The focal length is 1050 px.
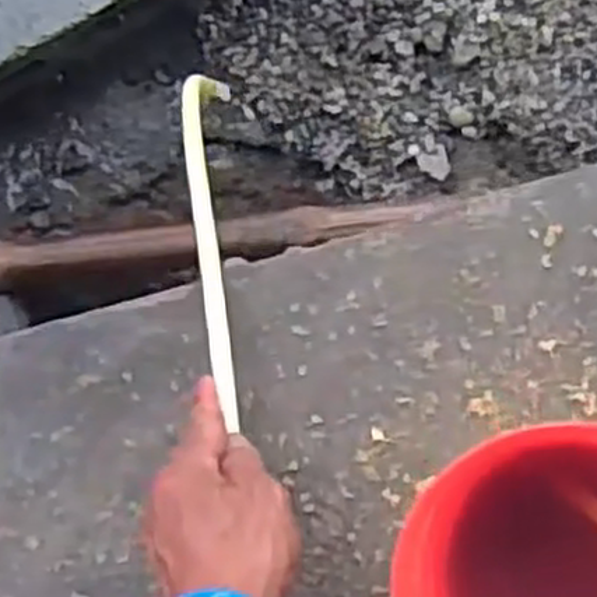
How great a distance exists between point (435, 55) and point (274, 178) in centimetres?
17.8

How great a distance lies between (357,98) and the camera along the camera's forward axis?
888mm

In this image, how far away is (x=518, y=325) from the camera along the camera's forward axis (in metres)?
0.575

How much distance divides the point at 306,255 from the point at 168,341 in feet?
0.311

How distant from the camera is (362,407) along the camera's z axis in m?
0.590

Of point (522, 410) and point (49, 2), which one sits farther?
point (49, 2)

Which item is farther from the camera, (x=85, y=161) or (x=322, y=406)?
(x=85, y=161)

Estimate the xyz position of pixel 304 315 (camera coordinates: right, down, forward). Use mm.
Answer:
(3, 9, 593)

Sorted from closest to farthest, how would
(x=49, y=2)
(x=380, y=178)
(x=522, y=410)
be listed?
(x=522, y=410)
(x=49, y=2)
(x=380, y=178)

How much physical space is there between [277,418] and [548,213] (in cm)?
18.8

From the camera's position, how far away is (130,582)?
2.014ft

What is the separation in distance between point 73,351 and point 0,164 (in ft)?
1.220

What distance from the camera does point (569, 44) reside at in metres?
0.874

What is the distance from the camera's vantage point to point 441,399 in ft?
1.914

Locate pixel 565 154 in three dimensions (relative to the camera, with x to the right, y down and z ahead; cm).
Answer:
(22.6, -12.2, 88.3)

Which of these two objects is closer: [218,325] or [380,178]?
[218,325]

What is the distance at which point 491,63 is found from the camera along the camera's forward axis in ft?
2.898

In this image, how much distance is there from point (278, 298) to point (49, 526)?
18.9 cm

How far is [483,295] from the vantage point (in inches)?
22.72

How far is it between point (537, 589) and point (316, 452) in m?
0.139

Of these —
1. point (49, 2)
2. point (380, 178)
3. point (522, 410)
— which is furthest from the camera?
point (380, 178)

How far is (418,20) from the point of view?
0.883m

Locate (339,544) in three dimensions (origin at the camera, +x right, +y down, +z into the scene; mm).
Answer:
(22, 135, 592)
